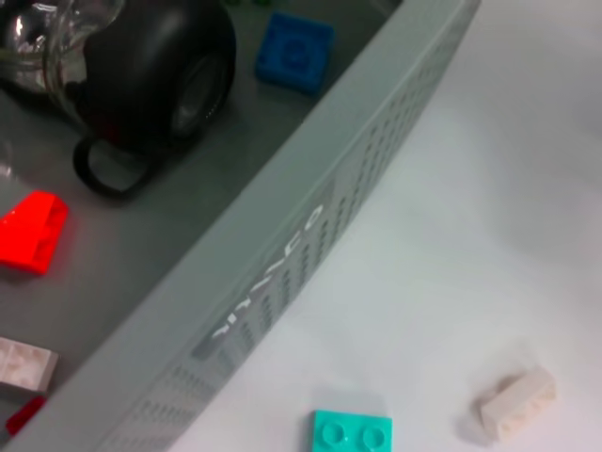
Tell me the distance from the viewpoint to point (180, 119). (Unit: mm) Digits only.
237
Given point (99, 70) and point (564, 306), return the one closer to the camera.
point (99, 70)
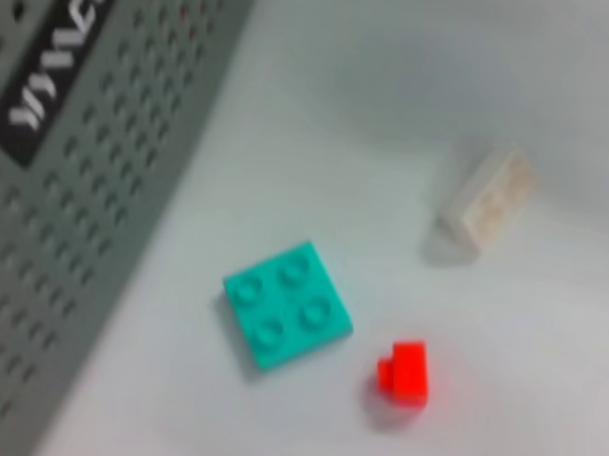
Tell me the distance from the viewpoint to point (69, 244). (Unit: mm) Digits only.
212
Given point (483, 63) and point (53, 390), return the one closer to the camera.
point (53, 390)
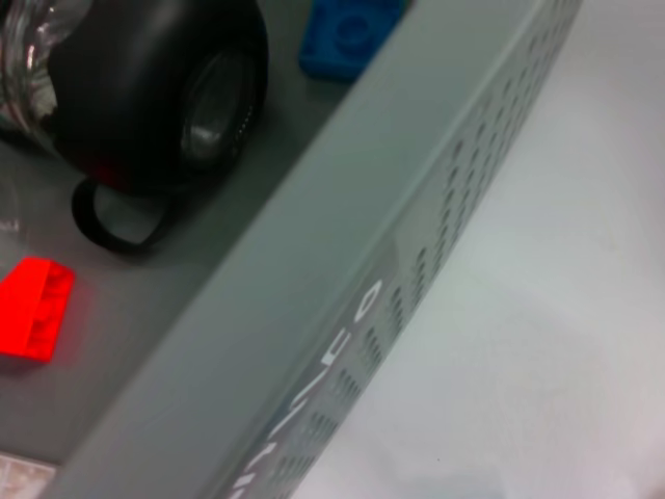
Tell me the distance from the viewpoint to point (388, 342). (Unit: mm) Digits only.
172
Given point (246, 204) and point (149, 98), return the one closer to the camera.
point (149, 98)
